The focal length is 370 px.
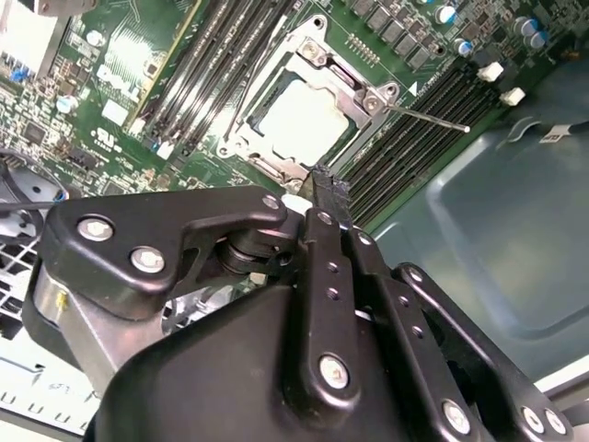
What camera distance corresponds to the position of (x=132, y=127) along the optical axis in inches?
8.05

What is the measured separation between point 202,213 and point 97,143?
183 mm

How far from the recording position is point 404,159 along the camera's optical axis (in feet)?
0.761

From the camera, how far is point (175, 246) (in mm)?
77

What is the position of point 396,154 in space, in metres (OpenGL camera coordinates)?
(0.065, 0.041, -0.230)

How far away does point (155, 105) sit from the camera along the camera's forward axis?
0.214 metres

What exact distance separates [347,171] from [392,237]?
54mm

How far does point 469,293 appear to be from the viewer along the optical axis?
0.565 feet

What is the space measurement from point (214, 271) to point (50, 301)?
0.139ft

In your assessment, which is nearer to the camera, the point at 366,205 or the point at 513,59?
the point at 513,59

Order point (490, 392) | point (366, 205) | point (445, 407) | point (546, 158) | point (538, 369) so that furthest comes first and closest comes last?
point (366, 205) → point (546, 158) → point (538, 369) → point (490, 392) → point (445, 407)

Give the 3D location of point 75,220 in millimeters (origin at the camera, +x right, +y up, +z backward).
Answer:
(-42, 0, -70)

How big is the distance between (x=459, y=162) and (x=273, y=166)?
0.391 ft

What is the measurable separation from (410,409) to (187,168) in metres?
0.210

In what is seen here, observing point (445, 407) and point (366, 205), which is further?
point (366, 205)

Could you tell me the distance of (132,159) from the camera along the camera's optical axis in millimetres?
241

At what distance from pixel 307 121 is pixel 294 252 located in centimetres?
12.5

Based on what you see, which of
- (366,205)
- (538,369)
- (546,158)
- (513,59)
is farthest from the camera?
(366,205)

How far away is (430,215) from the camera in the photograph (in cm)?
22.8

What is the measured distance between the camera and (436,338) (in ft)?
0.338

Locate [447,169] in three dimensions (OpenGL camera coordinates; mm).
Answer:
(101, 32, -237)

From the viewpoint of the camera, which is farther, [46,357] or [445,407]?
[46,357]

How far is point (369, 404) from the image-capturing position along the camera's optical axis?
0.068 m
